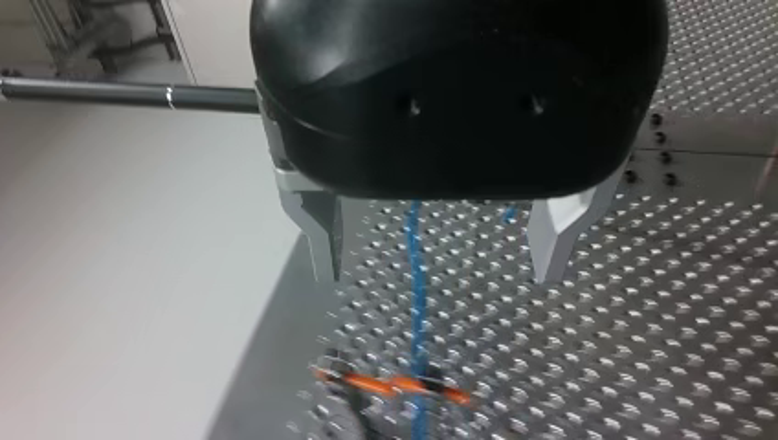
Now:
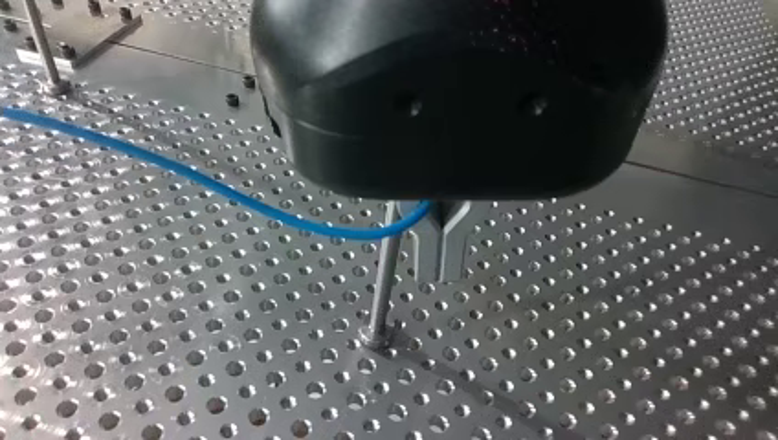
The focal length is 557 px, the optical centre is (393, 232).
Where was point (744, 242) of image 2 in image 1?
out of view
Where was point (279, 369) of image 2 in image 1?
out of view
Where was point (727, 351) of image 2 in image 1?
out of view
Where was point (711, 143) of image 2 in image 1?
out of view
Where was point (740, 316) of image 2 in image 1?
out of view
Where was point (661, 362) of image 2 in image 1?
out of view
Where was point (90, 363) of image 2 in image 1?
out of view
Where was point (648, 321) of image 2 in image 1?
out of view
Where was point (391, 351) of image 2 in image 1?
out of view
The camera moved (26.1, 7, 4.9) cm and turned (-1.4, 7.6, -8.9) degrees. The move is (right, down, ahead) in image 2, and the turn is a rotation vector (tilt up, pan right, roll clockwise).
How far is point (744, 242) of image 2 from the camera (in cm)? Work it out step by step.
Same point in image 1: out of view, so can't triangulate
Estimated depth ≈ 38.4 cm
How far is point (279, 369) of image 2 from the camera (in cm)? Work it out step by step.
Same point in image 1: out of view, so can't triangulate
Estimated depth ≈ 27.1 cm
